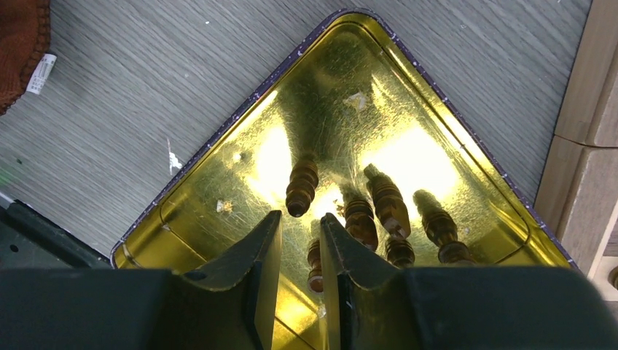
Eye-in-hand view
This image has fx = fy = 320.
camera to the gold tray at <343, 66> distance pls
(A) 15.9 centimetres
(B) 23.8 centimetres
A
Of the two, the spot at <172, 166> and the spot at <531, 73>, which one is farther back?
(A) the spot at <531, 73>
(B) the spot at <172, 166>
B
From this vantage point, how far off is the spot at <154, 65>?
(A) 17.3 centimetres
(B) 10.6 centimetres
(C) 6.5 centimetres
A
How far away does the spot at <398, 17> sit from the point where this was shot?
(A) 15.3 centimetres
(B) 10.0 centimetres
A
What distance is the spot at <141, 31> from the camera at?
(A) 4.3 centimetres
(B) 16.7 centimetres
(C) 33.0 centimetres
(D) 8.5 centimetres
B
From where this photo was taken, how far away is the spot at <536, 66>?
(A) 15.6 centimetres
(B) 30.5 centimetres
A
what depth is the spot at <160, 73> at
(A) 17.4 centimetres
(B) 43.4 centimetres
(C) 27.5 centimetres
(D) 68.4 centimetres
A
